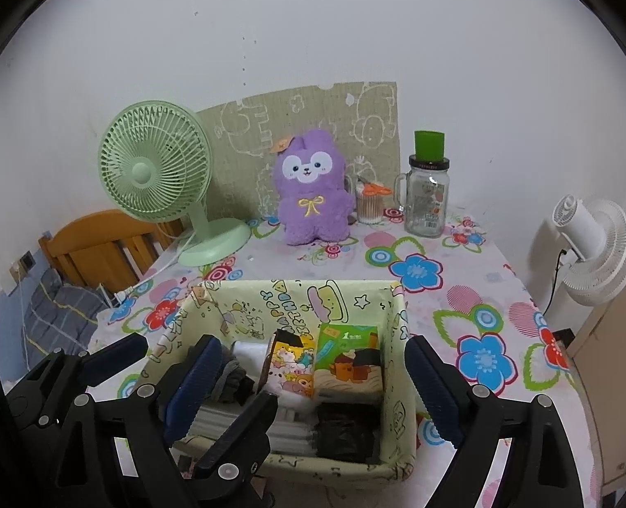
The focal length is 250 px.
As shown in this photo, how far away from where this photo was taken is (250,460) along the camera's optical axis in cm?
7.0

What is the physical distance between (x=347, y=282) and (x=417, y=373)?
0.122m

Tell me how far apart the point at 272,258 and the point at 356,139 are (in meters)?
0.295

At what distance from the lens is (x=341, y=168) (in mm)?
443

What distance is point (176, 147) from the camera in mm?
307

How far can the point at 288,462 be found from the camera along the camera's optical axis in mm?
95

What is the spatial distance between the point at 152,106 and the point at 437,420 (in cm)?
44.4

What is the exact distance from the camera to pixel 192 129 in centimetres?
30.9

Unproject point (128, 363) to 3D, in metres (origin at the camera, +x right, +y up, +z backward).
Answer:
(-0.119, -0.068, -0.119)

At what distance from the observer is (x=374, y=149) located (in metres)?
0.484

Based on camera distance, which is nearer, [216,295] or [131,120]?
[216,295]

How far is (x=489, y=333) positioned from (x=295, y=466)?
265 mm

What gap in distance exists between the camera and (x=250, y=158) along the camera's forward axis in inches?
20.40

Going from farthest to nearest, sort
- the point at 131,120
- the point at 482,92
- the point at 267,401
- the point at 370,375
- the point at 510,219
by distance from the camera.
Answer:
the point at 510,219
the point at 482,92
the point at 131,120
the point at 370,375
the point at 267,401

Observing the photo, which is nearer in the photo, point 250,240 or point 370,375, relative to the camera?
point 370,375

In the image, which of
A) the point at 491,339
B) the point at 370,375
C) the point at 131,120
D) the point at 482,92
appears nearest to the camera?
the point at 370,375

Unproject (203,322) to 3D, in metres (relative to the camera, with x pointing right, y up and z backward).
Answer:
(-0.110, -0.067, -0.229)

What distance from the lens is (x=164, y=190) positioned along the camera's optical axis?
33.6 cm

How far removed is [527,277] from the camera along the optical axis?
1.973 ft

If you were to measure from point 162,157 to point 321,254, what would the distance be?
30.2cm

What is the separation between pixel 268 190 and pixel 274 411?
0.518m

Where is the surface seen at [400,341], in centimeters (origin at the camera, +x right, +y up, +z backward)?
(5.8, -5.8, -15.4)

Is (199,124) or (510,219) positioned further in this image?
(510,219)
